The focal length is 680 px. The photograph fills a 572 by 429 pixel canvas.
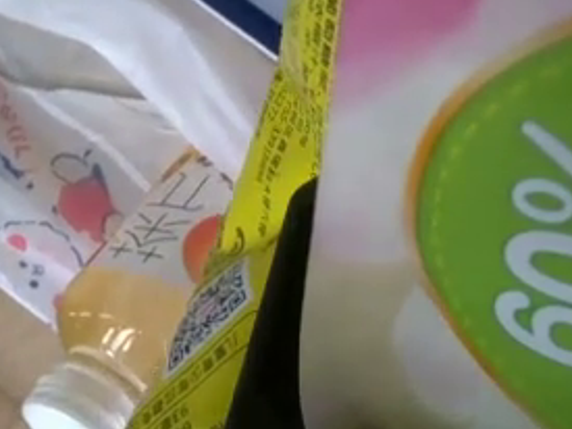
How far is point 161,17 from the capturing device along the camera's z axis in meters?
0.258

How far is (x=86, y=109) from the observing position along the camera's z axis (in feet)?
1.183

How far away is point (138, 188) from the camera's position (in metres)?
0.380

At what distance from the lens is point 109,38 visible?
0.862 ft

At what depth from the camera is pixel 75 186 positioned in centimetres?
39.7

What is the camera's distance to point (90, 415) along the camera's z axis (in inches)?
9.60

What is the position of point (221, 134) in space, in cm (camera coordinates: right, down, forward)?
(-2.5, -3.1, 26.5)

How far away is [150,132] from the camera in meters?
0.349

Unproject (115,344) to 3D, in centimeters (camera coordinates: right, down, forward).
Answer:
(-6.5, 5.0, 25.9)

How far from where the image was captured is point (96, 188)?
39.9 cm

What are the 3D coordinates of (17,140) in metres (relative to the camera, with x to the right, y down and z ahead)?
(-0.152, -0.042, 0.391)

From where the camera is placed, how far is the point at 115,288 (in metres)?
0.271
